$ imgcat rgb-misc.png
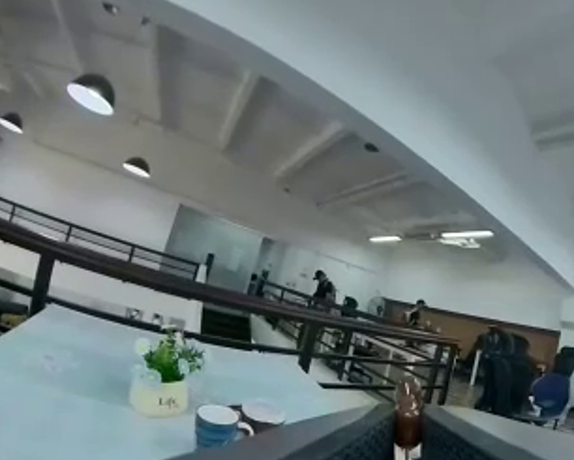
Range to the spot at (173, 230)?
It's about 620 centimetres away.
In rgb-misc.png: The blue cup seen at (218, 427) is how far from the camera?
46 centimetres from the camera.
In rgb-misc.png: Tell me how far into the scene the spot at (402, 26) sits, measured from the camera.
183 centimetres or so.
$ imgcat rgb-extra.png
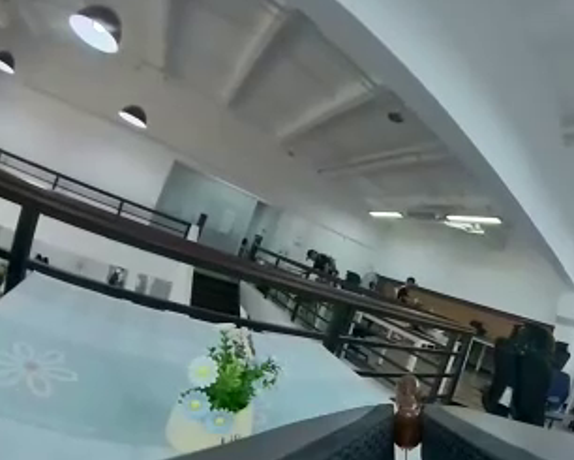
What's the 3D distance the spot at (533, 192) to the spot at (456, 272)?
332 centimetres
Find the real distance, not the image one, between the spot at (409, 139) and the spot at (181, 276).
About 432 centimetres apart.
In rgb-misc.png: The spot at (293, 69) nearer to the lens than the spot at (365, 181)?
Yes
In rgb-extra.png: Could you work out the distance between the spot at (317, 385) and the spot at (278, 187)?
Estimated: 596 centimetres.
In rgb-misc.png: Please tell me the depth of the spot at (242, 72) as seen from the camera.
About 414 centimetres from the camera.
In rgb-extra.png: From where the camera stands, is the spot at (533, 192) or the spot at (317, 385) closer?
The spot at (317, 385) is closer.
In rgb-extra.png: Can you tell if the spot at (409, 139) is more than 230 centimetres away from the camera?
Yes
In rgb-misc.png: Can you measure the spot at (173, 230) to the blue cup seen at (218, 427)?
Best guess: 615 centimetres.
